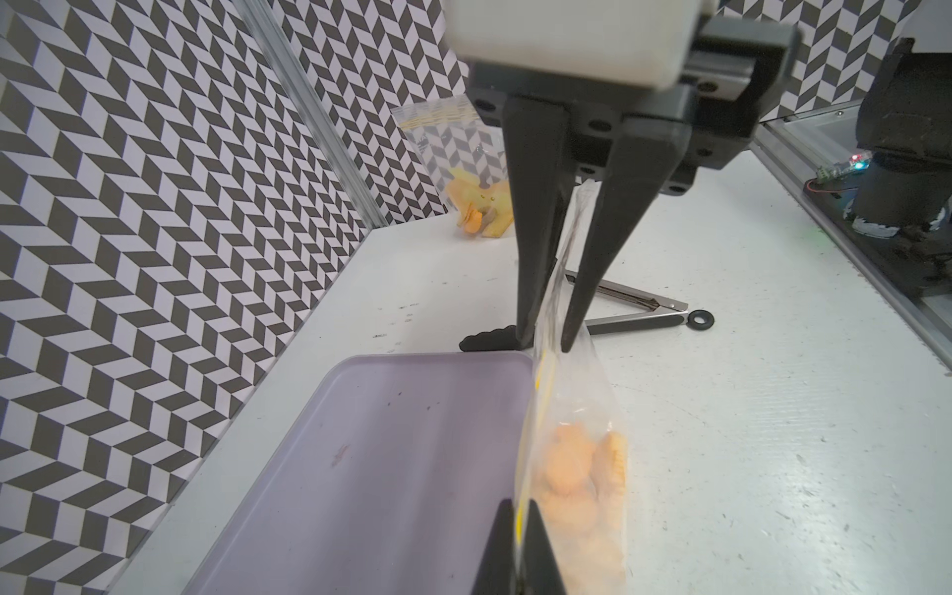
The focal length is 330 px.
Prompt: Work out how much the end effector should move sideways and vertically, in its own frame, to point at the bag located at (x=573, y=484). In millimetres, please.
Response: 53 mm right and 123 mm down

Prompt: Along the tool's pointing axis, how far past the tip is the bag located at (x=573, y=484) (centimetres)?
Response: roughly 10.1 cm

